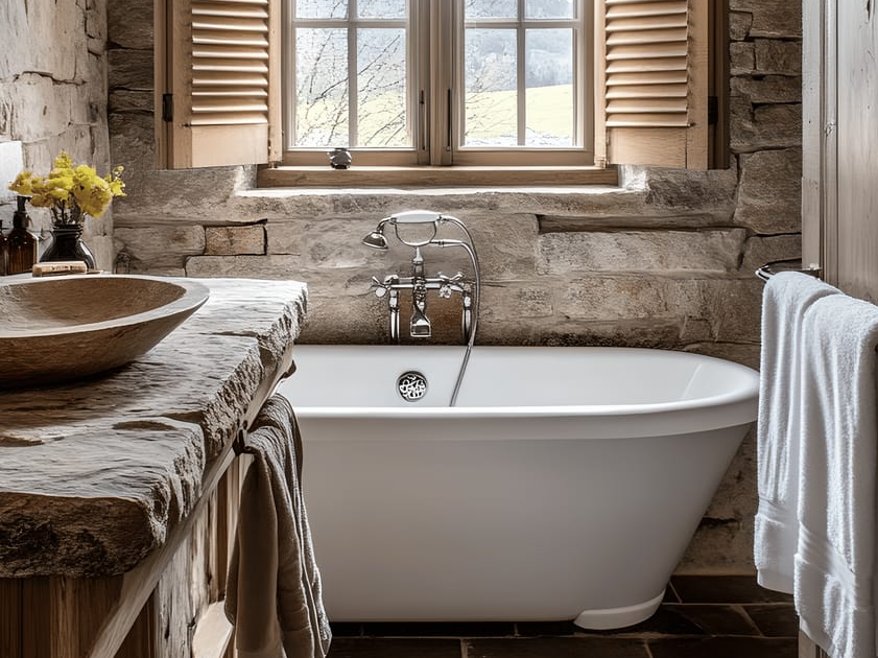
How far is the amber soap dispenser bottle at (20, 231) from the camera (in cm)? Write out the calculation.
Endpoints: (21, 196), (21, 273)
Real size ≈ 15.2 cm
Size in pixels = 273 − 196 = 77 px
Focal length ≈ 1070 px
Distance from the camera = focal length × real size / size in pixels = 1070 × 15.2 / 77 = 211.2 cm
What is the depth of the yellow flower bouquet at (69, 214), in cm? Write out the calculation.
Endpoints: (65, 153), (65, 261)
Real size ≈ 21.7 cm
Size in pixels = 261 − 153 = 108 px
Distance from the camera = focal length × real size / size in pixels = 1070 × 21.7 / 108 = 215.0 cm
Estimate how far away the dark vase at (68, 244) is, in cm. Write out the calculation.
Endpoints: (39, 260), (95, 261)
Real size ≈ 10.9 cm
Size in pixels = √((95 − 39)² + (261 − 260)²) = 56 px
Distance from the camera = focal length × real size / size in pixels = 1070 × 10.9 / 56 = 208.3 cm
